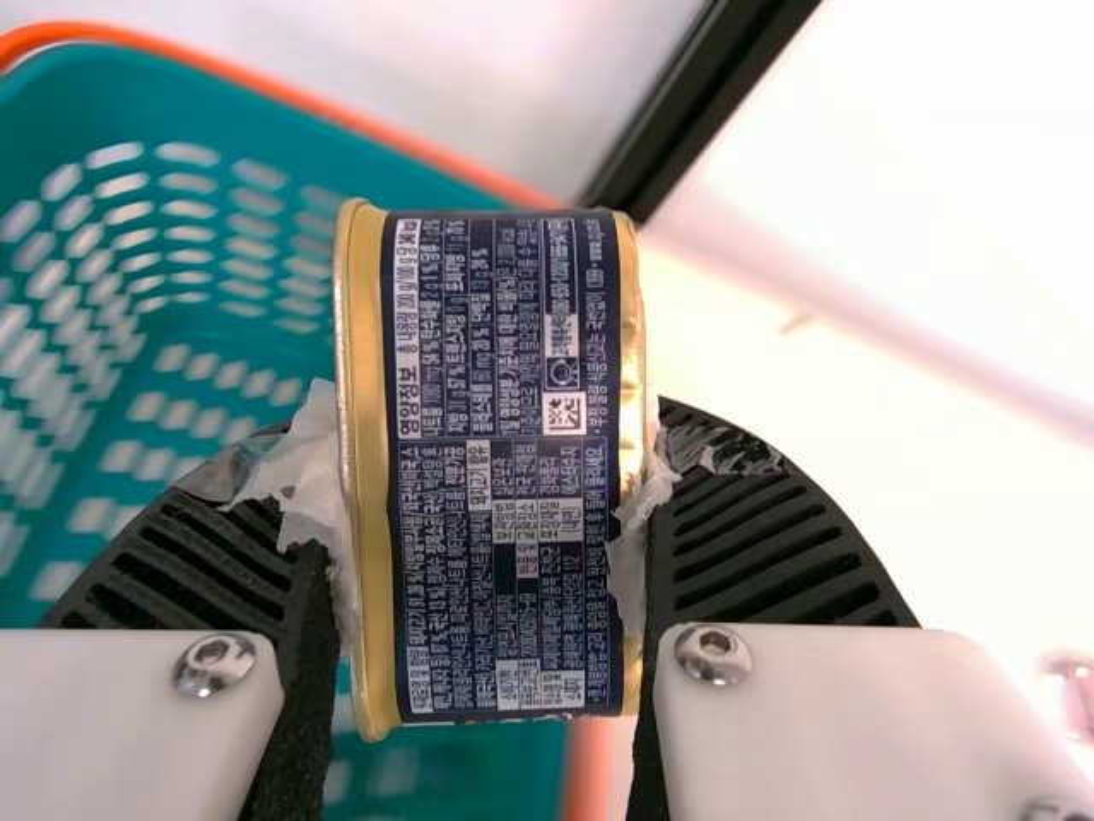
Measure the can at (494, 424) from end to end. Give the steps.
Real size ≈ 7.9 cm
Edges: (487, 214), (506, 719)
Size in the image = √((506 − 487)² + (719 − 214)²) = 505 px
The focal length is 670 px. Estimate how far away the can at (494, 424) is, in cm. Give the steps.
Depth = focal length × real size / size in the image = 670 × 7.9 / 505 = 10.5 cm
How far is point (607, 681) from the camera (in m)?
0.105
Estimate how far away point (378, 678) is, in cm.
10.2
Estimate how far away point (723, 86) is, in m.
0.369
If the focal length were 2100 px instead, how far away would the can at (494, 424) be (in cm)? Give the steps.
Depth = focal length × real size / size in the image = 2100 × 7.9 / 505 = 32.9 cm
